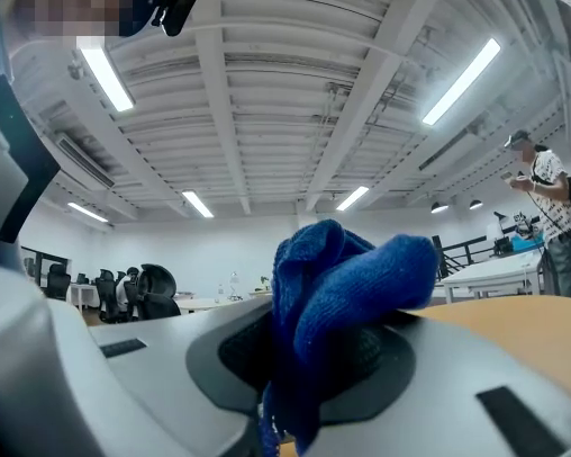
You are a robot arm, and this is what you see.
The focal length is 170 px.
Depth estimate for the spot at pixel (357, 55), please. Round it. Tell me briefly.

Roughly 4 ft.

the spot at pixel (219, 248) further from lens than the spot at pixel (424, 135)
True or false?

True

Looking at this photo, what's the depth of the spot at pixel (259, 262)? Round it. Tell me briefly.

Somewhere near 14 ft.

What's the 3D distance the spot at pixel (424, 135) to the spot at pixel (219, 248)? Round it. Answer in a sentence.

It comes to 17 ft.

Length of the straight line joining the spot at pixel (269, 136) and the spot at pixel (259, 262)? Round it. Tell me briefly.

Roughly 10 ft.

distance camera the spot at pixel (291, 141)
Round it. Tell me briefly.

Around 8 ft.

Checking: how far is the spot at pixel (393, 115) from the spot at pixel (291, 141)? Round it. Tell me briefly.

Roughly 5 ft.

